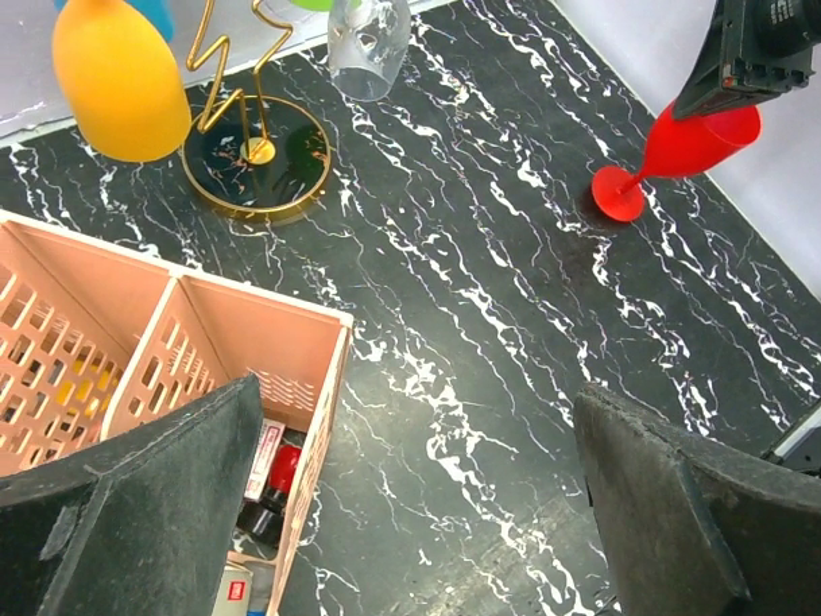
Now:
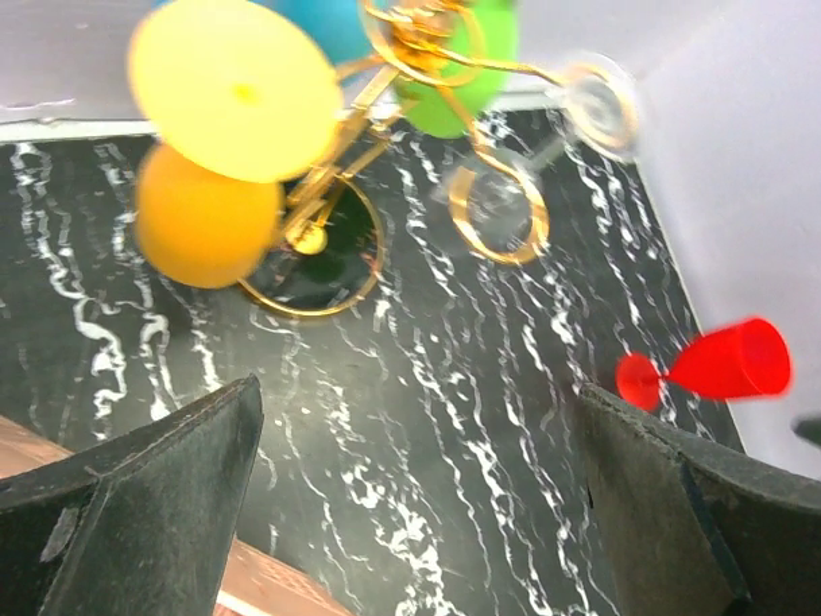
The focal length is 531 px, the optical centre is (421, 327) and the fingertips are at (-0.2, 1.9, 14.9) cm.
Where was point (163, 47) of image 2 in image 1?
out of view
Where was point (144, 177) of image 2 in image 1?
[52, 56]
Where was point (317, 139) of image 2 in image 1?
out of view
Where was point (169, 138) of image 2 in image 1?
out of view
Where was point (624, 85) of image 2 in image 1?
out of view
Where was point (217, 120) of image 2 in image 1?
out of view
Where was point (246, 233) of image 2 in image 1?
[150, 76]
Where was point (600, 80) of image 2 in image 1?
out of view
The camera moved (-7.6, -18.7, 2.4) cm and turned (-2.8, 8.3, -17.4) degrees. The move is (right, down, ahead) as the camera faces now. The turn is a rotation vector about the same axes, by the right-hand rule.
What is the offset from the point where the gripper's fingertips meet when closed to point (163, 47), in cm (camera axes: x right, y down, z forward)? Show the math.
Match in image 1: out of view, so can't triangulate
Depth by eye: about 19.1 cm
Right of the camera: about -9.4 cm
Down from the camera: about -10.2 cm
Offset = (right, down, depth) - fingertips = (-9.4, -10.2, 19.1) - (-0.2, 1.9, 14.9) = (-9.2, -12.1, 4.2) cm
Between the fingers? no
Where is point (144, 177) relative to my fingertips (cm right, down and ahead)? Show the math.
Match in image 1: (52, 56)
Lens distortion: small
Corrected for the turn = (52, 56) rotated by (2.8, -8.3, 17.4) degrees = (33, -137)
Parallax in y = -137 - 177 = -314 px
Pixels from centre = -137 - 327 = -464 px
Depth = (focal length * move down - pixels from centre * move ahead) / parallax = (531 * (-18.7) - (-464) * 2.4) / (-314) = (-9929.7 - (-1113.6)) / (-314) = -8816.1 / (-314) = 28.1 cm
Right of the camera: about -14.8 cm
Down from the camera: about -8.0 cm
Offset = (right, down, depth) - fingertips = (-14.8, -8.0, 28.1) - (-0.2, 1.9, 14.9) = (-14.6, -9.9, 13.2) cm
Between the fingers? no
